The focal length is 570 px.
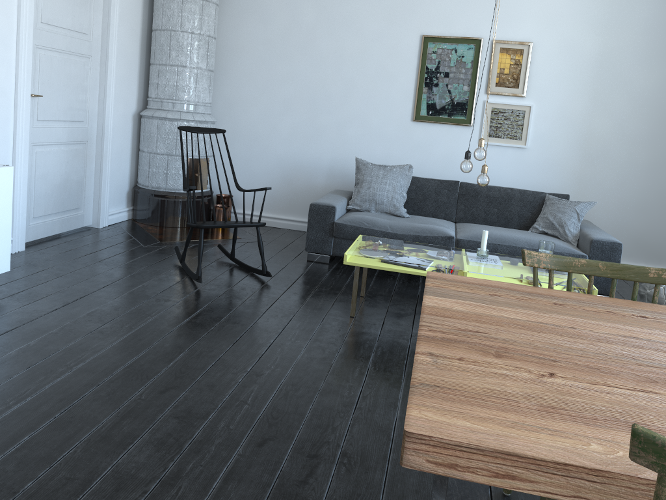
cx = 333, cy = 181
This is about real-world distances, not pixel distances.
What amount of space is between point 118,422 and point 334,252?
2.64 m

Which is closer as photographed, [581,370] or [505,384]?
[505,384]

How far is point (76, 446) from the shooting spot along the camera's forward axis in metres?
1.94

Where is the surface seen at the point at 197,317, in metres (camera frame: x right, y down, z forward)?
(-0.76, 0.76, 3.21)

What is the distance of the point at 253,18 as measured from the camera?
5742mm

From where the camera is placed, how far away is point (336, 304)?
3.66 m

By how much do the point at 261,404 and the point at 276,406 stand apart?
6 cm

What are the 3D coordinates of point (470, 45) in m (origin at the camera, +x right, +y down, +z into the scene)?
(1.29, -1.27, 5.36)

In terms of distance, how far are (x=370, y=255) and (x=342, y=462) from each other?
9.17 meters

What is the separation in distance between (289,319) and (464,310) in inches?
76.6

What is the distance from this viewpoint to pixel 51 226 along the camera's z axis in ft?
15.0

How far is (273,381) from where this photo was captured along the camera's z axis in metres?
2.54

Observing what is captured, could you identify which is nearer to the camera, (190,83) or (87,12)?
(87,12)

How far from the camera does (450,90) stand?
543 cm

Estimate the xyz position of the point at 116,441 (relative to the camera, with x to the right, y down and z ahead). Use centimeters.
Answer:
(-75, 90, 199)

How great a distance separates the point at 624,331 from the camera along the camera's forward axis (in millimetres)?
1481

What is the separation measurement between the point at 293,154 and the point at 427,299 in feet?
14.1

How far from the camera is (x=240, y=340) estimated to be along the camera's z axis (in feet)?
9.67

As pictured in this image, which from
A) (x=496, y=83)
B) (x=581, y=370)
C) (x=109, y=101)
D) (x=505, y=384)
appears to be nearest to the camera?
(x=505, y=384)

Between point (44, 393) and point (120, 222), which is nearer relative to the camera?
point (44, 393)

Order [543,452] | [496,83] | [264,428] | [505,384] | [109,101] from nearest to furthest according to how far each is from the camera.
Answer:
1. [543,452]
2. [505,384]
3. [264,428]
4. [109,101]
5. [496,83]

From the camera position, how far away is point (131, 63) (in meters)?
5.32

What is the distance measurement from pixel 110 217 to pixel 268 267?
72.1 inches
